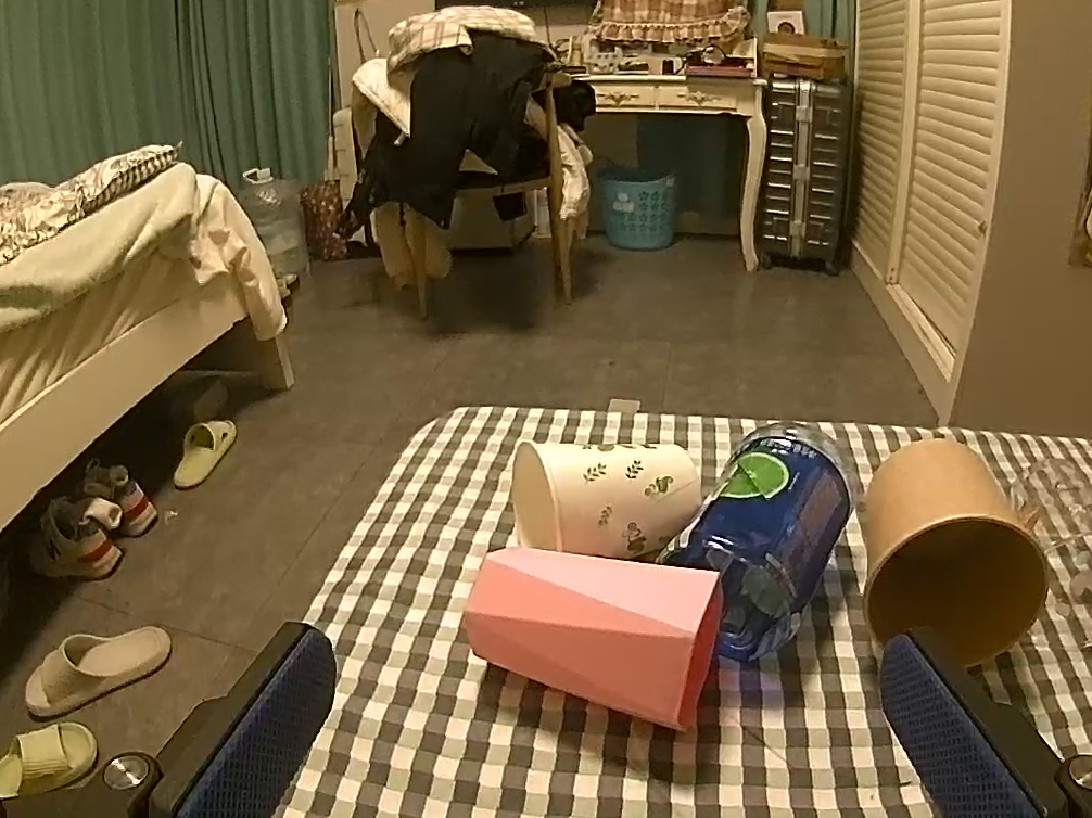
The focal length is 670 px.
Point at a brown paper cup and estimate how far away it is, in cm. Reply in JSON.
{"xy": [953, 558], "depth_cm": 30.9}
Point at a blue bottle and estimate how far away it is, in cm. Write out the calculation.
Position in the image: (772, 519)
Edge pixels: (705, 501), (819, 581)
Apparent size = sqrt((819 - 705)^2 + (581 - 501)^2) = 139 px
Real size: about 6.2 cm
Depth = focal length * real size / apparent size = 670 * 6.2 / 139 = 29.9 cm
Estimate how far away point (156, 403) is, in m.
1.501
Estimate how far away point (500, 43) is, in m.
1.462
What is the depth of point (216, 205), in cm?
124.6
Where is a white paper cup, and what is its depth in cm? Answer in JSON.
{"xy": [585, 499], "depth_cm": 30.2}
